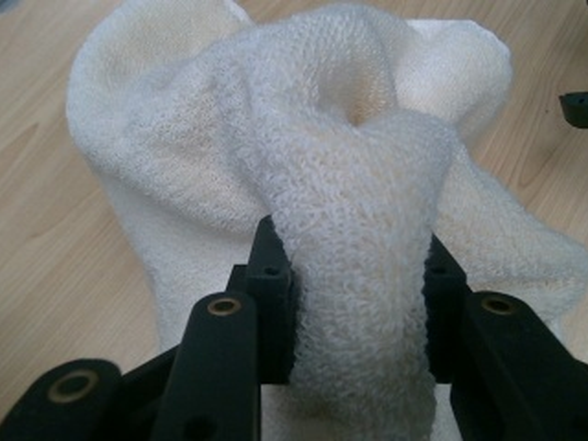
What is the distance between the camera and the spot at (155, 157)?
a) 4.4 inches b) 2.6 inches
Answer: a)
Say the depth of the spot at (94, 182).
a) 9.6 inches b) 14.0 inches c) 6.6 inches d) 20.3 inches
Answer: a)
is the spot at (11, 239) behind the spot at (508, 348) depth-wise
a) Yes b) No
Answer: a)
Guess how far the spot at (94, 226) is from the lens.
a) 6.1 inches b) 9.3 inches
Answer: b)
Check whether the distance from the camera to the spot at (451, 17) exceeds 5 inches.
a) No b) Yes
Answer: b)
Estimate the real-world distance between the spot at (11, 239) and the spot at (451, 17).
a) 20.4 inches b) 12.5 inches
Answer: b)
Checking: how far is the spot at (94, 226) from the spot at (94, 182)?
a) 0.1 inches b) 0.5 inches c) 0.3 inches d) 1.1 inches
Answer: d)
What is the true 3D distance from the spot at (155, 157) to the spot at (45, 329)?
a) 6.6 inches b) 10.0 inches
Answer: a)
